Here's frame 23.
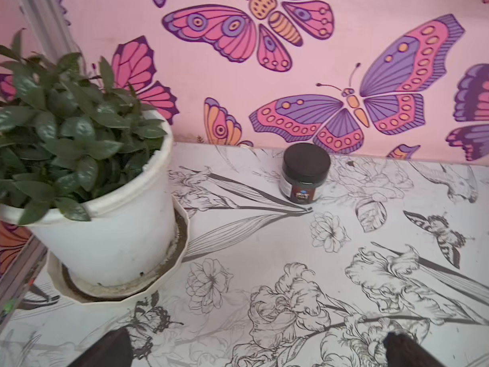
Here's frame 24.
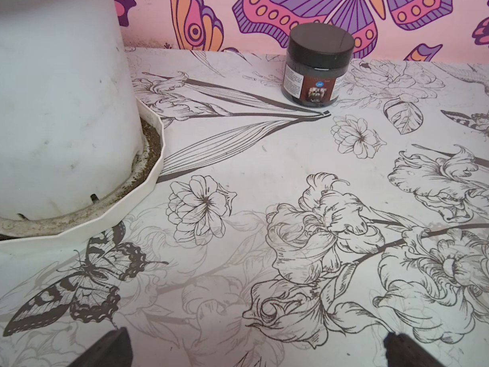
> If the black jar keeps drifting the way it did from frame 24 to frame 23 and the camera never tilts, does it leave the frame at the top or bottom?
Bottom
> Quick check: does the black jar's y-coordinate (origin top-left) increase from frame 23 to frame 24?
No
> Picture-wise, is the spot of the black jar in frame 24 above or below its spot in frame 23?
Above
